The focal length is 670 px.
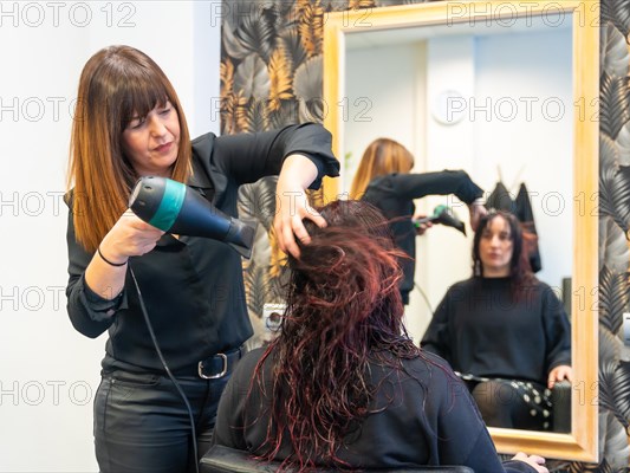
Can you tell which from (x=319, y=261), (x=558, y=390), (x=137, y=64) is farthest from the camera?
(x=558, y=390)

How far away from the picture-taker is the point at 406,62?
2.33 meters

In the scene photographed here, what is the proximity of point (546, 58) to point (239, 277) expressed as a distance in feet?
4.16

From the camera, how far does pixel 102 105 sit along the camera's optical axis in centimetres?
151

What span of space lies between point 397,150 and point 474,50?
42cm

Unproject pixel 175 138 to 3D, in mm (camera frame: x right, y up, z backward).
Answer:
(-326, 228, -1581)

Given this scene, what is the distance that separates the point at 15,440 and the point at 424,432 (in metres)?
1.76

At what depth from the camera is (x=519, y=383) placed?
223cm

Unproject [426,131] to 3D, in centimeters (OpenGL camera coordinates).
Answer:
(38, 36, -232)

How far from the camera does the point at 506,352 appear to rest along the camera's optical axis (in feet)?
7.39

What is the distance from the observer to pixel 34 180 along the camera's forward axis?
7.97 feet

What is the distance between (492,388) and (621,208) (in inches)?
28.4

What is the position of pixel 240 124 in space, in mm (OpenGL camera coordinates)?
(-293, 439, -2658)

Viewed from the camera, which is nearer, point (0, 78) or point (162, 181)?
point (162, 181)

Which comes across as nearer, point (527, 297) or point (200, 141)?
point (200, 141)

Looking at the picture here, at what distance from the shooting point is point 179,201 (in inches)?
47.8

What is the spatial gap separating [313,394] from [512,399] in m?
1.28

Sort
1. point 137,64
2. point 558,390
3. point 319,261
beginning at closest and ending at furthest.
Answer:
point 319,261 → point 137,64 → point 558,390

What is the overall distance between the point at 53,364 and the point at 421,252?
140 centimetres

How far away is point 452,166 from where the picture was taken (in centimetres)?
230

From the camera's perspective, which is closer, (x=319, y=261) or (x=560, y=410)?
(x=319, y=261)

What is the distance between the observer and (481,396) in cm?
225

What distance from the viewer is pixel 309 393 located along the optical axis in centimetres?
116
